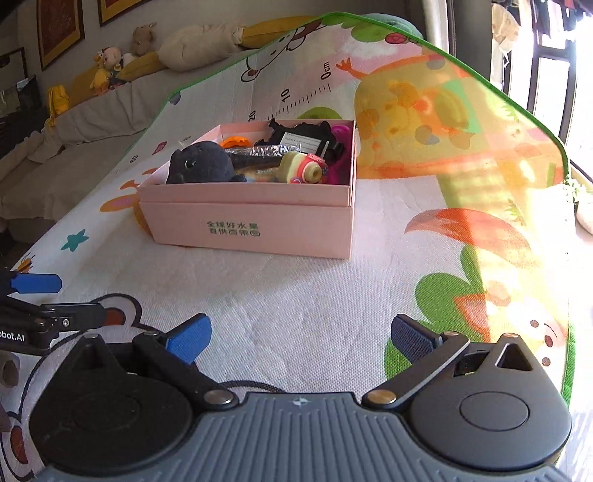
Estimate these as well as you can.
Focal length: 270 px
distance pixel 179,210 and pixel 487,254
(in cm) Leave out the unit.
29.1
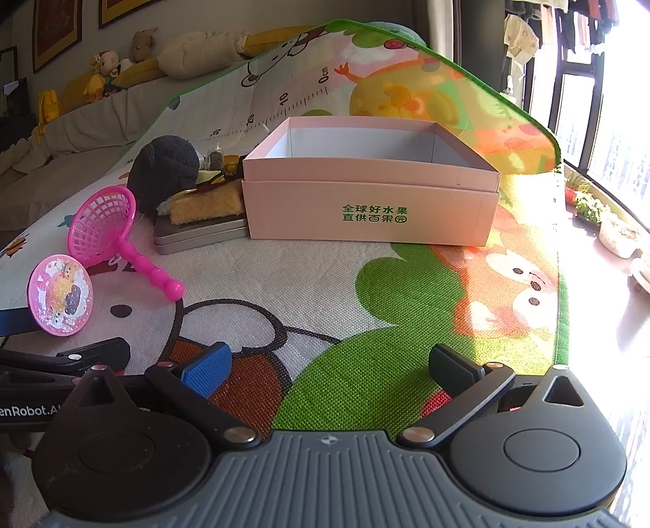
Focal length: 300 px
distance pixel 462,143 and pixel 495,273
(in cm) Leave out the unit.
14.3
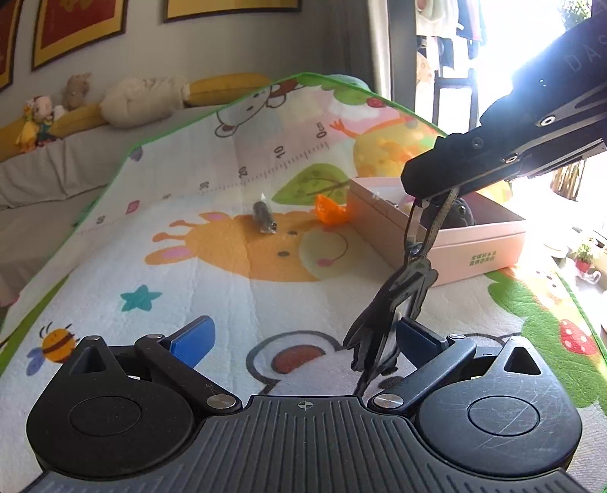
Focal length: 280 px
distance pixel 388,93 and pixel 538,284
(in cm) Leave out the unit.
81.1
